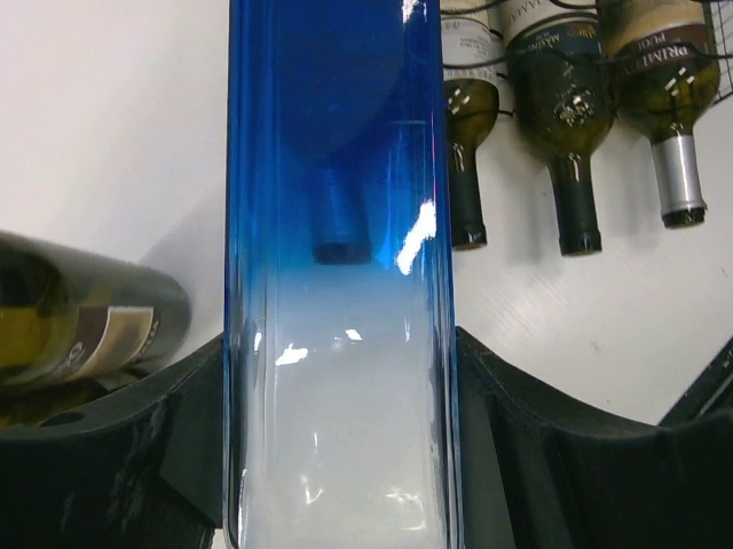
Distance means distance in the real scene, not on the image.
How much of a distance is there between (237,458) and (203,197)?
311 mm

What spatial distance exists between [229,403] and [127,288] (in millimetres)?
181

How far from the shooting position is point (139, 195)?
0.38 meters

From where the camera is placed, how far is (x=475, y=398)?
0.10 m

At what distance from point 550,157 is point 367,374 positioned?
30.3 cm

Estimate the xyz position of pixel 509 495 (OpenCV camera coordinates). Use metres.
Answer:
(0.026, 0.040, 0.082)

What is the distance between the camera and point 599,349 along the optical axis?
1.293 ft

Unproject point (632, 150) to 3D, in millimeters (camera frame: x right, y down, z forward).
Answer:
(244, -120, 412)

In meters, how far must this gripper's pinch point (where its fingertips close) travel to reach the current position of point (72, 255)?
0.16

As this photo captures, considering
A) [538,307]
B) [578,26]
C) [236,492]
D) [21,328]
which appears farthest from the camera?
[538,307]

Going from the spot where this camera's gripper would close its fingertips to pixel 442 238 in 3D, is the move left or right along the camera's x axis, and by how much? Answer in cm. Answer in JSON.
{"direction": "right", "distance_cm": 2.6}

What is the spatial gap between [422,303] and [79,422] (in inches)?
3.05

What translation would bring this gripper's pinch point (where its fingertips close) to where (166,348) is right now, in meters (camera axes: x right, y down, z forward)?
(-0.151, 0.034, 0.196)

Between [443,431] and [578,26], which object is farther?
[578,26]

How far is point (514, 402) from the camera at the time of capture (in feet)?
0.28

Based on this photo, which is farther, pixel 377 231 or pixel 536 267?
pixel 536 267

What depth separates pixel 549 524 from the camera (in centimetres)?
6.9

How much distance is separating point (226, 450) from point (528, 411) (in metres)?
0.07

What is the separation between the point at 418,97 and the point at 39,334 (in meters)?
0.18

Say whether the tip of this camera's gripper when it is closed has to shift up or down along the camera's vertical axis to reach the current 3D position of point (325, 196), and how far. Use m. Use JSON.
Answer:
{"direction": "up", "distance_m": 0.041}

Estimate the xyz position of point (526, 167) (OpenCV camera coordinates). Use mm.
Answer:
(141, -101, 403)

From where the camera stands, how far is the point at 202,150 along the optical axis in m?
0.38

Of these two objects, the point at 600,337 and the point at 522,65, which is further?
the point at 600,337

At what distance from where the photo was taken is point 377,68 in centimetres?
12.4

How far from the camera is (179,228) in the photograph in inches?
14.80

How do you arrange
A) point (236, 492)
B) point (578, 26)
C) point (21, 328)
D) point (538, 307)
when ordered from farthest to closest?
1. point (538, 307)
2. point (578, 26)
3. point (21, 328)
4. point (236, 492)

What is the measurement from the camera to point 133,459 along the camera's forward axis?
0.225ft
